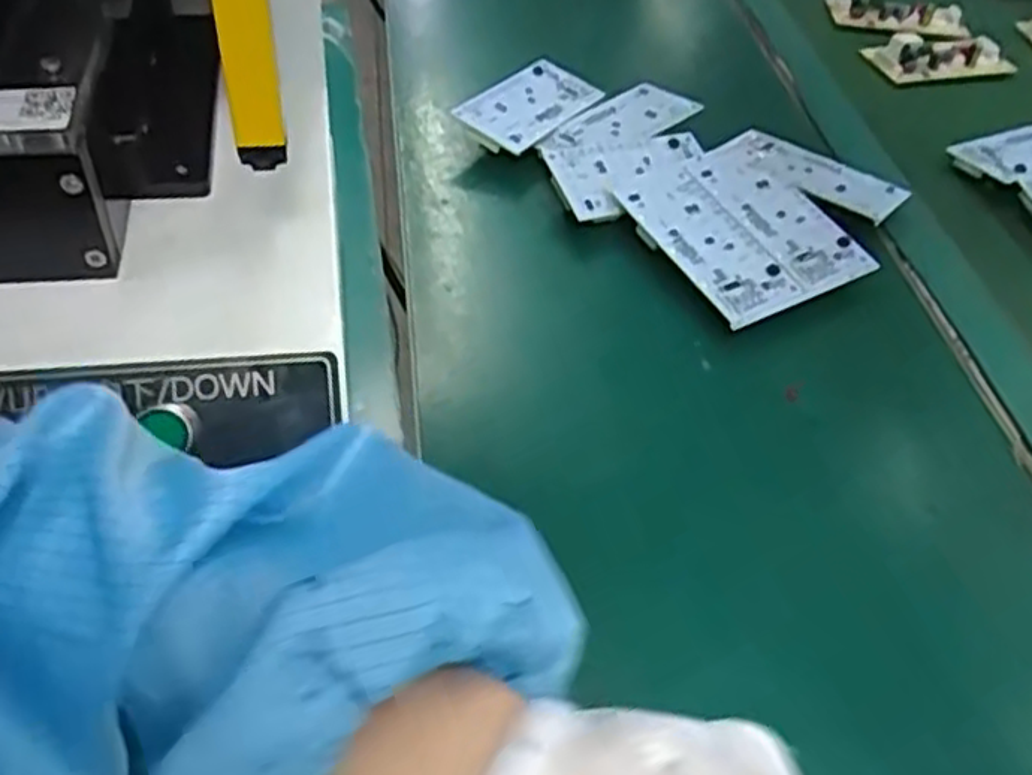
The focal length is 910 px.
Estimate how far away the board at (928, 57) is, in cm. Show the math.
Endpoints: (859, 52), (1017, 70)
Actual size ~ 13.0 cm
Apparent size = sqrt((1017 - 859)**2 + (70 - 52)**2) = 159 px
Depth = focal length * actual size / apparent size = 910 * 13.0 / 159 = 74.4 cm
